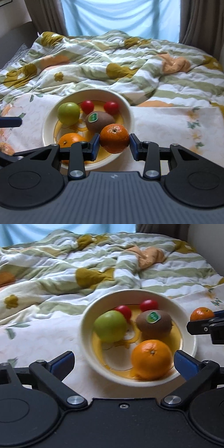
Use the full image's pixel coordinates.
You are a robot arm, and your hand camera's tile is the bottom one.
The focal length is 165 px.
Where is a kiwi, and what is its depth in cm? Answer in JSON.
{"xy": [154, 324], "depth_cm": 25.7}
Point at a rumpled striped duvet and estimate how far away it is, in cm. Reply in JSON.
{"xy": [57, 275], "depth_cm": 66.1}
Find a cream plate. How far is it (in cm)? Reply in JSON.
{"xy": [88, 315], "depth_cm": 28.2}
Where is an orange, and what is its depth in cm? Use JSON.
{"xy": [151, 358], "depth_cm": 20.6}
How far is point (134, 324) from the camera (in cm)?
30.2
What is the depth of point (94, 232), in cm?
129.7
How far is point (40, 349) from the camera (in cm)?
26.2
